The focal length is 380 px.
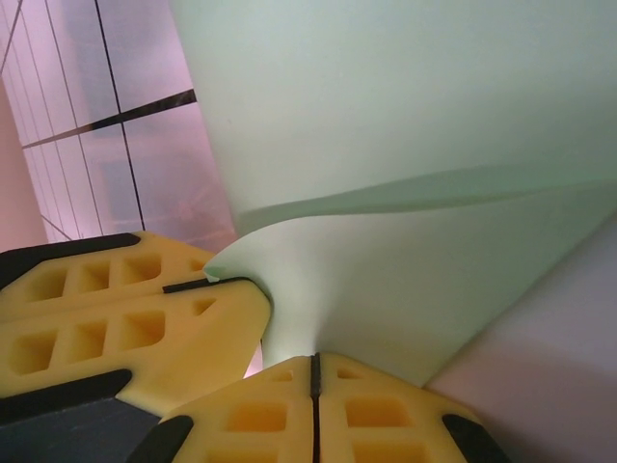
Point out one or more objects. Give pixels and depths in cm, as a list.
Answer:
- paper [405, 116]: 6.1 cm

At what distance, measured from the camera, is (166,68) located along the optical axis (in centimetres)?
12.4

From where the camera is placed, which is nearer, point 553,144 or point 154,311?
point 553,144

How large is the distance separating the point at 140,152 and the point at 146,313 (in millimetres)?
98

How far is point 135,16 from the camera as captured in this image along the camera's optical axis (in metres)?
0.13

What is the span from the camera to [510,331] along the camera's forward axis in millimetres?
57

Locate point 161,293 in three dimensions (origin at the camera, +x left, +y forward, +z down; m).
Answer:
(0.036, 0.094, 0.014)

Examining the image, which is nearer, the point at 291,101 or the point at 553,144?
the point at 553,144

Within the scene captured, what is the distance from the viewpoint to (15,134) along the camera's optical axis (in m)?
0.56

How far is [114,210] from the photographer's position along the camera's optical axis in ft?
0.73

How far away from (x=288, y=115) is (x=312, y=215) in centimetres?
2.2

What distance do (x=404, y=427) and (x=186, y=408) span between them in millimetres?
37

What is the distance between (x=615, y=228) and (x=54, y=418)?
0.10 metres

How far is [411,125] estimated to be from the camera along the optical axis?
6.1 cm

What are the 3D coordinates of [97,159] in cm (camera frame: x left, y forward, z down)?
(12.5, 22.4, -4.5)

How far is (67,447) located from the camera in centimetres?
7.9

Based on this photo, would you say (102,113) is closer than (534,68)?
No

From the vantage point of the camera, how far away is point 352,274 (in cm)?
7.7
